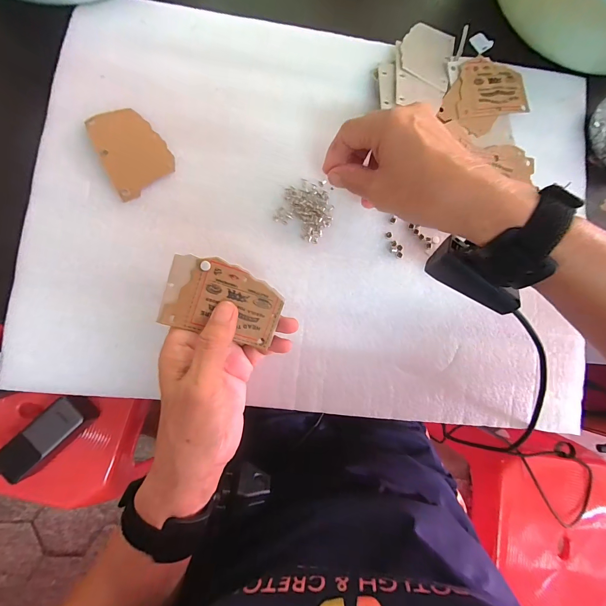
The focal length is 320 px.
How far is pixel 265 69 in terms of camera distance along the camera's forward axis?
0.306 meters

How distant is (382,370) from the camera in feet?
0.939

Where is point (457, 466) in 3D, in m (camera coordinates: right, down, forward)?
(0.347, 0.369, 0.709)

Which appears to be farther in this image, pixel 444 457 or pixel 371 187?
pixel 444 457

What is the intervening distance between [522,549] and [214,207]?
760 millimetres

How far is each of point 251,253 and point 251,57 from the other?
0.193 metres

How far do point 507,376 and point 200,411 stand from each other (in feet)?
0.904

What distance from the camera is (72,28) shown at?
0.938 feet

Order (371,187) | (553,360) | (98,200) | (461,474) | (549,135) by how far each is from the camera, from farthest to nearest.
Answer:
(461,474) > (549,135) > (553,360) > (98,200) > (371,187)

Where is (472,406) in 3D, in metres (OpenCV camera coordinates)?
(0.158, 0.096, 0.294)

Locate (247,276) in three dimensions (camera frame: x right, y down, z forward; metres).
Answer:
(-0.041, -0.020, 0.232)

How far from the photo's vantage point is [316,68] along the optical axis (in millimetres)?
311

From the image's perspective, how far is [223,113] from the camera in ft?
0.982

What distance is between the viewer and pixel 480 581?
268mm

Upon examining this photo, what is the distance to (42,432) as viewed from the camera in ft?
1.546

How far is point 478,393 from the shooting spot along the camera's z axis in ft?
0.964

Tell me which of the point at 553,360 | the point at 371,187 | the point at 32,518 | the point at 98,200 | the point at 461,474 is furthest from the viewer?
the point at 32,518

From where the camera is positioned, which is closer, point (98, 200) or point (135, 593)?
point (135, 593)

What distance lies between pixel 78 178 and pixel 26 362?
16.1 cm

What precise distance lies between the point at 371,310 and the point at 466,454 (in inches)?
21.26

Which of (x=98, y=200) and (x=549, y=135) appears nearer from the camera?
(x=98, y=200)

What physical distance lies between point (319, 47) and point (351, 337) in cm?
28.7

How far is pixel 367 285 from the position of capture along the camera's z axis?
0.293 m
